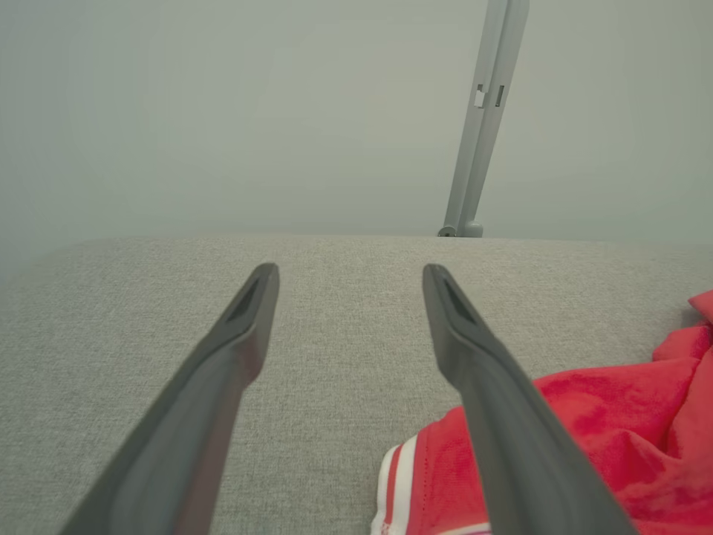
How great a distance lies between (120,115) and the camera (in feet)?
1.90

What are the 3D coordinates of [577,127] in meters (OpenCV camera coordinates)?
(0.400, -0.254, 0.654)

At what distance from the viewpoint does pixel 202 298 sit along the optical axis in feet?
0.96

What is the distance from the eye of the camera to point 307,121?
608mm

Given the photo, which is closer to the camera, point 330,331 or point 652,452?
point 652,452

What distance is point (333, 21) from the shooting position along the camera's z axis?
0.53 meters

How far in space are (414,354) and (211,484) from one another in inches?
7.88

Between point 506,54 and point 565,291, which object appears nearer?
point 565,291

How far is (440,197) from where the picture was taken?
2.302ft

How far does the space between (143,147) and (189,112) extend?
11.0cm

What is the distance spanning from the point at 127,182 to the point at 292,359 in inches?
23.47

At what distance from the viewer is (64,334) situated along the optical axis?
0.25 meters

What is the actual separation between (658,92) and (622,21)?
0.15 meters

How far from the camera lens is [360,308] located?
289 millimetres

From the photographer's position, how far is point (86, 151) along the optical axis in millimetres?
605

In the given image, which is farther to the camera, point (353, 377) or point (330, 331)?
point (330, 331)

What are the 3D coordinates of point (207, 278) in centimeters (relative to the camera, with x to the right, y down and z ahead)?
(-13.3, 1.0, 31.7)

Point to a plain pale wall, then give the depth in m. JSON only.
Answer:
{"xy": [220, 112], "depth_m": 0.589}
